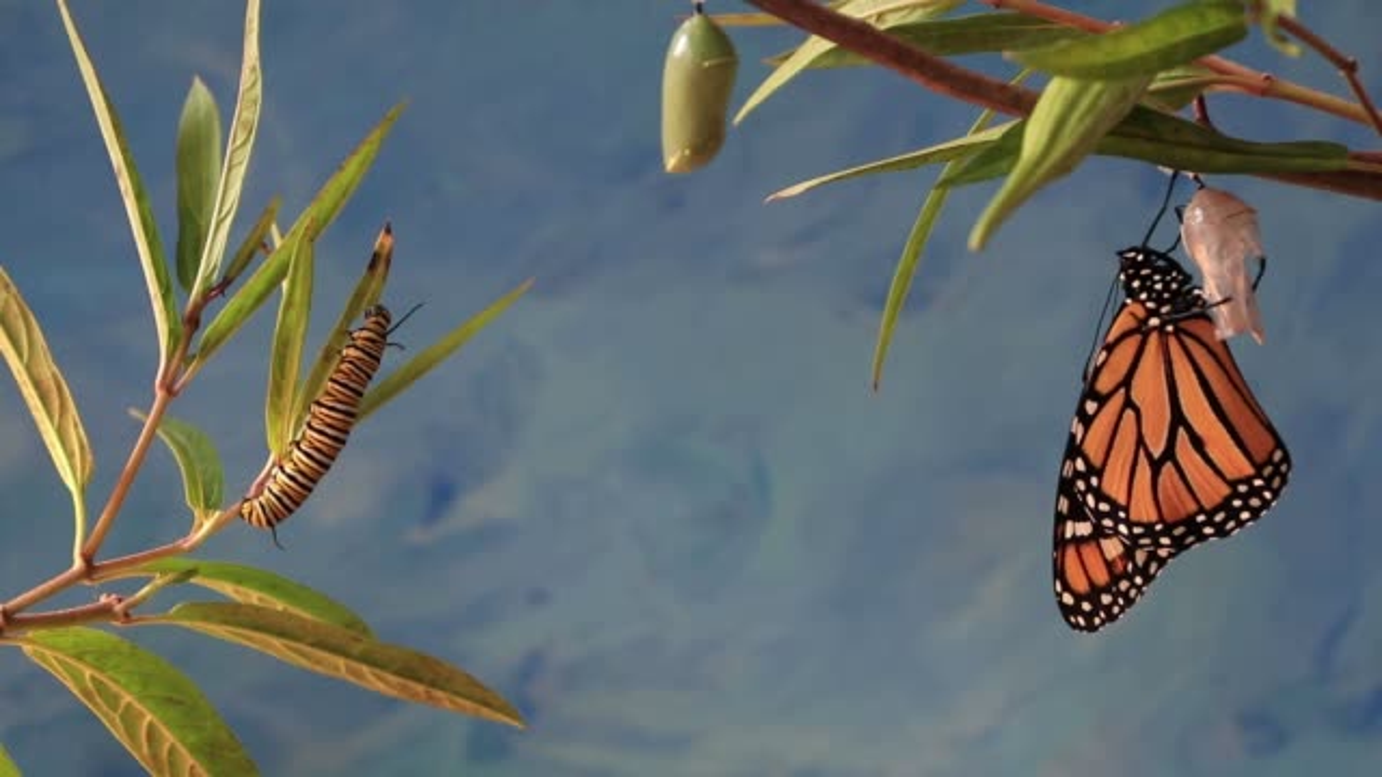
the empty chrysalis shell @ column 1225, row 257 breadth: 10 mm
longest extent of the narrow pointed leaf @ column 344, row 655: 69 mm
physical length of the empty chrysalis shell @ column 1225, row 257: 26 mm
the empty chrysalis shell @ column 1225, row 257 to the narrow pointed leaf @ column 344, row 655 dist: 174 mm
